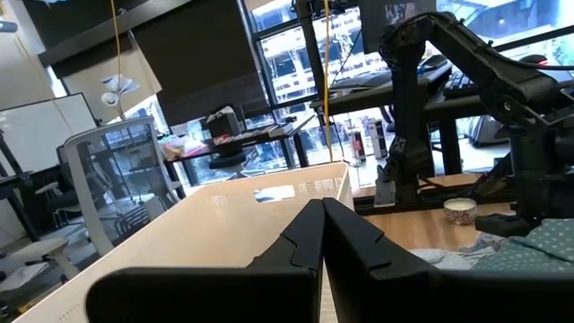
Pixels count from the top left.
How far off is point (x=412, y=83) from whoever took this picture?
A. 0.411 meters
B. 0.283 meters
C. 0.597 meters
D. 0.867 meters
C
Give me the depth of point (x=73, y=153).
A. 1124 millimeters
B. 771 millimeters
A
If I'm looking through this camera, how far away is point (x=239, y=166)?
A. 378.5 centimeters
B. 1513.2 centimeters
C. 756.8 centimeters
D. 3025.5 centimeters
A
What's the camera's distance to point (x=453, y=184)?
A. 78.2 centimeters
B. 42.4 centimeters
A
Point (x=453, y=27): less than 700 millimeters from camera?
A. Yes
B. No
A
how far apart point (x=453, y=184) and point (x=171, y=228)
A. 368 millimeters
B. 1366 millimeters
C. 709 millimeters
C
